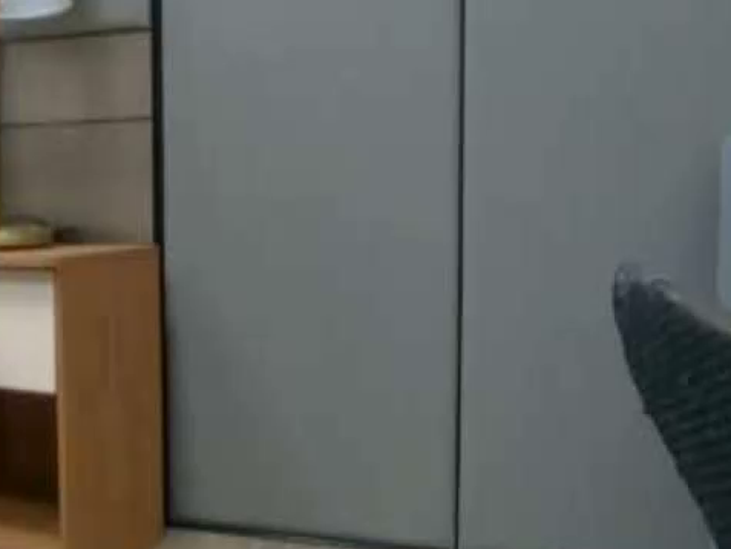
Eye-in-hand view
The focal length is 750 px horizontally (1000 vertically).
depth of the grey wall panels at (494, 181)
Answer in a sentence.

The distance between the lens and the grey wall panels at (494, 181) is 129.2 cm.

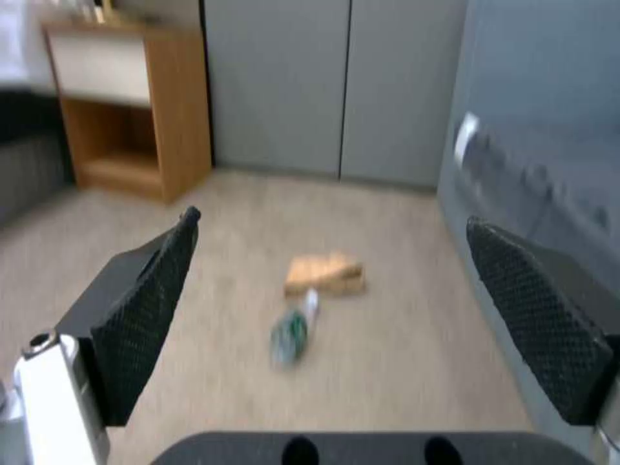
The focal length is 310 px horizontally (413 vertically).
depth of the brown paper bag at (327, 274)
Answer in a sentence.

The distance between the lens and the brown paper bag at (327, 274) is 73.0 cm.

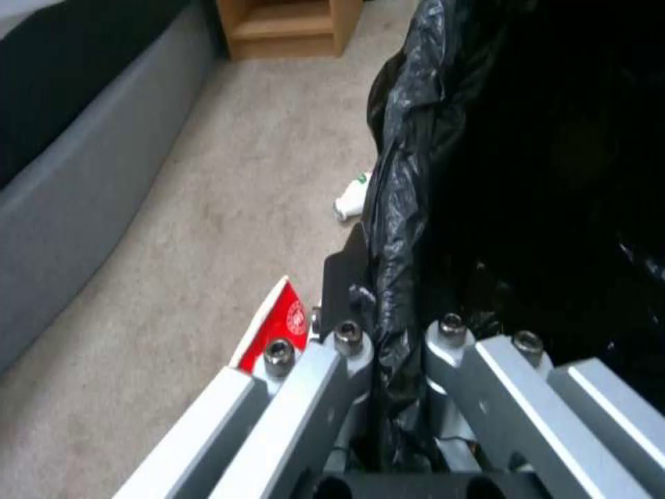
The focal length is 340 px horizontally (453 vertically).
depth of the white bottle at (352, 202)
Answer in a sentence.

The distance between the lens and the white bottle at (352, 202) is 61.0 cm.

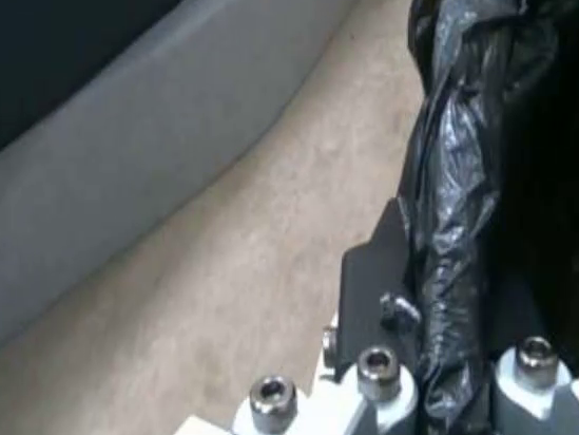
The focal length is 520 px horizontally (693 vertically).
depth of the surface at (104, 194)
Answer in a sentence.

The distance between the lens and the surface at (104, 194) is 63.9 cm.

